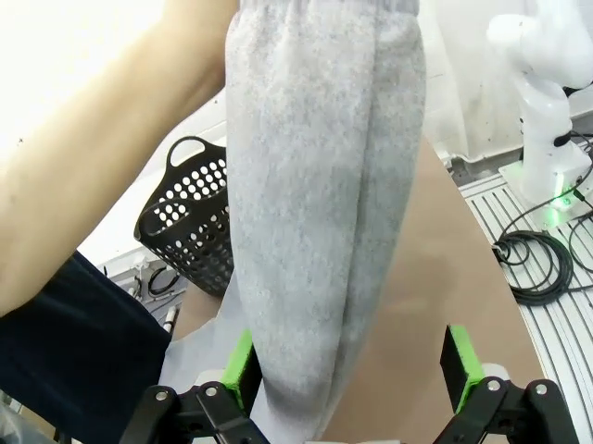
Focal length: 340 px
<question>How much distance separates the camera from point (447, 55)? Answer in a sentence.</question>
<answer>It's roughly 55.3 inches from the lens.</answer>
<question>How much distance separates the camera from point (362, 78)? Answer in a sentence.</question>
<answer>It's roughly 2.7 inches from the lens.</answer>
<question>How much distance separates the camera from point (155, 238)? Answer in a sentence.</question>
<answer>It's roughly 18.9 inches from the lens.</answer>
<question>How much distance separates the camera from point (378, 26)? Answer in a sentence.</question>
<answer>It's roughly 2.5 inches from the lens.</answer>
<question>How much distance separates the camera from point (199, 168)? Answer in a sentence.</question>
<answer>It's roughly 27.1 inches from the lens.</answer>
<question>How much distance separates the camera from point (210, 162)? Answer in a sentence.</question>
<answer>It's roughly 26.3 inches from the lens.</answer>
<question>does the camera sit more than 6.4 inches from point (321, 28)</question>
<answer>Nope.</answer>
<question>How long would a straight line from point (155, 238) to point (199, 168) be? Tell me briefly.</question>
<answer>Approximately 9.9 inches.</answer>
